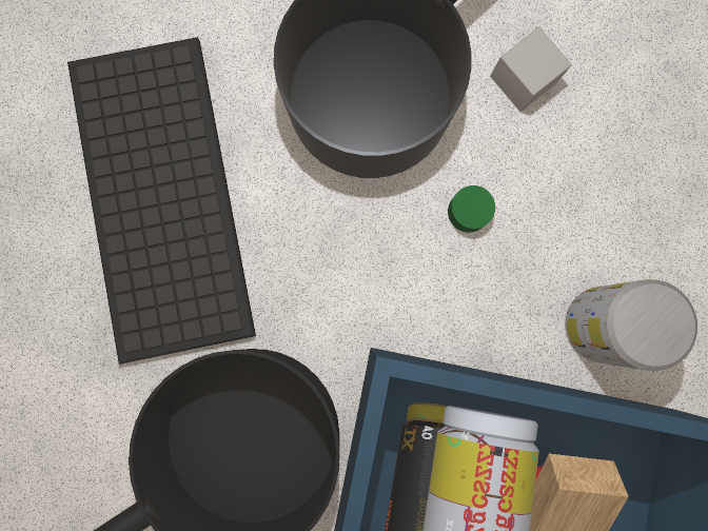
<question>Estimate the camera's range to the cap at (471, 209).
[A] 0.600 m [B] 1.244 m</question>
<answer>A</answer>
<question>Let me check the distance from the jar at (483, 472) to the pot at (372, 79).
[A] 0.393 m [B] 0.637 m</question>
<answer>A</answer>
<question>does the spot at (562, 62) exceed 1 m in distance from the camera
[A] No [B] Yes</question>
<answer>A</answer>
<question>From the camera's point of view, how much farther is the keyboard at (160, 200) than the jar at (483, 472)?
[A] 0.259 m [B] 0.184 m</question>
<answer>B</answer>
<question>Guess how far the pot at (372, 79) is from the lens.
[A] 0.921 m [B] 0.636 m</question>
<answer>B</answer>
